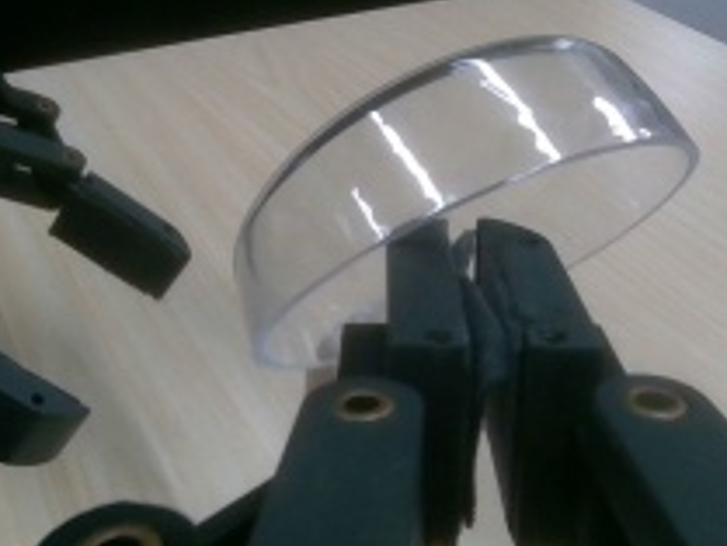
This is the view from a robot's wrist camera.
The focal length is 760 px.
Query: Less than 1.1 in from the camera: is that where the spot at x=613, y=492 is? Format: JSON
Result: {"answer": false}
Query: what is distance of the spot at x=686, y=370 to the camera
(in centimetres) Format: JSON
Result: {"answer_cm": 29.8}
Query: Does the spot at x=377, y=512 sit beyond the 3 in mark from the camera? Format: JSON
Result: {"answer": false}
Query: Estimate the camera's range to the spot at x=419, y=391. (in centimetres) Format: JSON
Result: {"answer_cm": 7.8}
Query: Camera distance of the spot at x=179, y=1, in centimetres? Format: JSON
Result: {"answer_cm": 89.1}
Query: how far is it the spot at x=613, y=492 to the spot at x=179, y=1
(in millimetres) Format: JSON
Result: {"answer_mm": 926}
